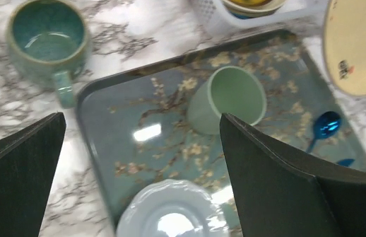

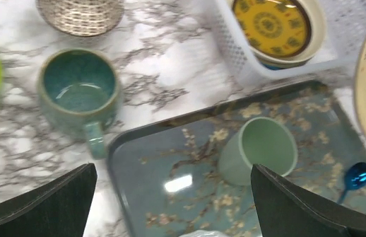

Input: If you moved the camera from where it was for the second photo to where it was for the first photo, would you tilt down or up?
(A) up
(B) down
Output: B
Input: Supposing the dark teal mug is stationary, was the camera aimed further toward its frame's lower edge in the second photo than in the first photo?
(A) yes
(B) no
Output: B
